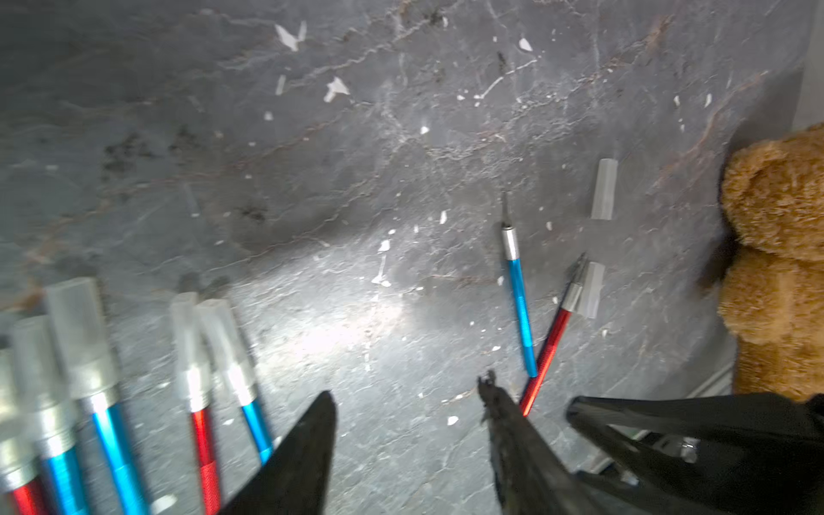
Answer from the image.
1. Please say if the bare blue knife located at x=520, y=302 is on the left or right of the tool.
right
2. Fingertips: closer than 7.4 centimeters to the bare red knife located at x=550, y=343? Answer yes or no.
no
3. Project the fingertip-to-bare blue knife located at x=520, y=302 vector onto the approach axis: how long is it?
9.7 centimeters
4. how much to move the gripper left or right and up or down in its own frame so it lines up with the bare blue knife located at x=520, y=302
7.4 centimeters to the right, 3.3 centimeters down
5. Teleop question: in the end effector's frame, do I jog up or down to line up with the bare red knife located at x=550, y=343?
down
